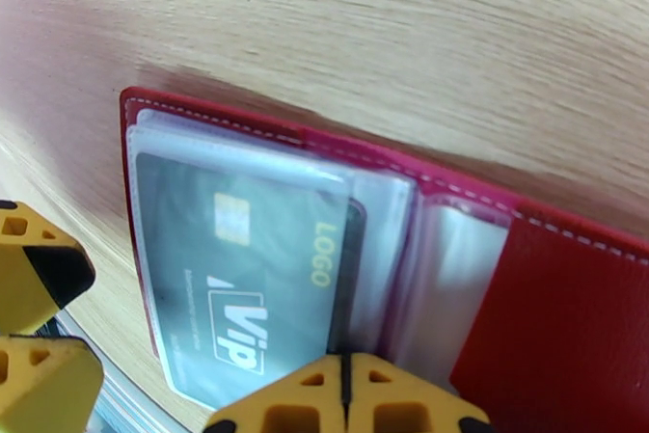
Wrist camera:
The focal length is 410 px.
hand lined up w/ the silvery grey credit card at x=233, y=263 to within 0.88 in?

No

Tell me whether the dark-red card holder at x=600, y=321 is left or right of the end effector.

Right

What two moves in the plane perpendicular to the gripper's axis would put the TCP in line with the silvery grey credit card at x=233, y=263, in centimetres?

Left 2.8 cm, up 2.5 cm

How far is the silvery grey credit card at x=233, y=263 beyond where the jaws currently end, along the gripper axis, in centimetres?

About 1.2 cm

